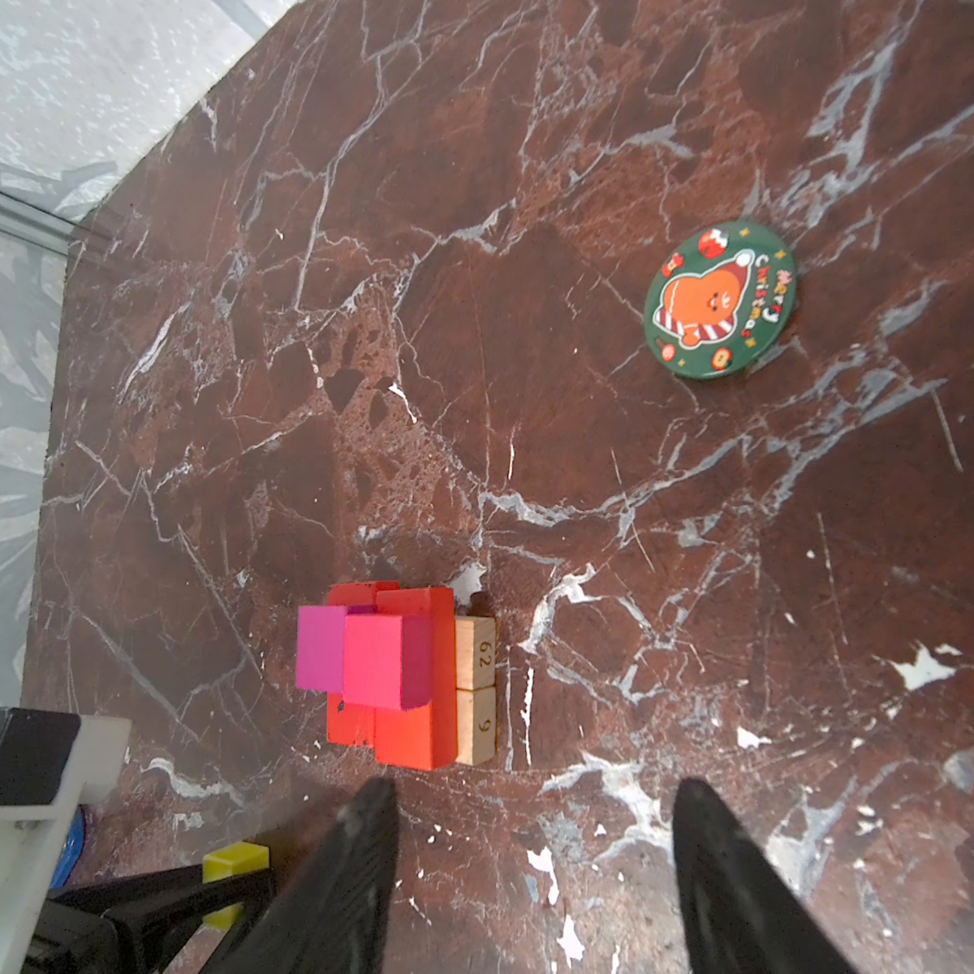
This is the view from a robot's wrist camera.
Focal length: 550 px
(1) Dragging both straight at the camera, does the green round badge reach it after the yellow cube at pixel (242, 857)?
Solution: no
(2) Seen from the wrist camera, should the robot steer its gripper left or right to retreat from the green round badge?
Solution: left
(3) If I exchange the positions of the green round badge and the yellow cube at pixel (242, 857), which way does the green round badge travel in this photo, left or right?
Solution: left
(4) If the green round badge and the yellow cube at pixel (242, 857) were slid sideways until both sat on one line of sight from the camera, which would be hidden behind the other, the yellow cube at pixel (242, 857) or the green round badge?
Solution: the yellow cube
